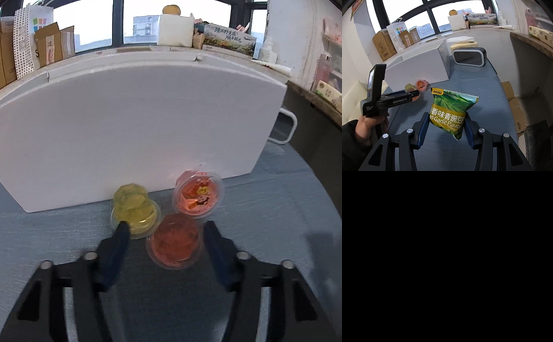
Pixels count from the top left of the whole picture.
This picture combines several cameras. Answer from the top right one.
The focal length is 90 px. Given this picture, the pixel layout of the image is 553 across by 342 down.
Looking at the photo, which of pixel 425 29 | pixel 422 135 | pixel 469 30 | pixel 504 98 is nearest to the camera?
pixel 422 135

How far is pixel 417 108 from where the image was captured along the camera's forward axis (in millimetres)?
229

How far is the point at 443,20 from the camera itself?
867 mm

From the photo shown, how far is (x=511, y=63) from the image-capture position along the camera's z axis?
0.525m

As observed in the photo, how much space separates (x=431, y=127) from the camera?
17.4 cm

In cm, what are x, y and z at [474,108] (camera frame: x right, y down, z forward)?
(6.3, 5.1, 18.4)

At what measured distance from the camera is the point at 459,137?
93 mm

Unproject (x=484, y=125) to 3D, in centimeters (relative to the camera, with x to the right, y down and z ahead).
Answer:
(7.5, 7.7, 14.6)

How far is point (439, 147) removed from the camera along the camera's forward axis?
5.18 inches

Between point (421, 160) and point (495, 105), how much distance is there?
0.654 feet

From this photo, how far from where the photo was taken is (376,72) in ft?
0.433

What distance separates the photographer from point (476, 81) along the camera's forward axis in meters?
0.253

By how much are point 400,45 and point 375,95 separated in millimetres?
935

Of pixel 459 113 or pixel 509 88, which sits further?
pixel 509 88

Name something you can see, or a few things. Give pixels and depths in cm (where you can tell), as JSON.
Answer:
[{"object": "white open box", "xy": [421, 68], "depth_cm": 27.2}, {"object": "cream sofa", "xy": [346, 102]}, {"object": "dark grey container", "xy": [469, 57], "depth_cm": 31.5}]

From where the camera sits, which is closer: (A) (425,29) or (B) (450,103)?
(B) (450,103)

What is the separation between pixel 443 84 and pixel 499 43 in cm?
50.7

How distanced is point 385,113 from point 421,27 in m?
1.194
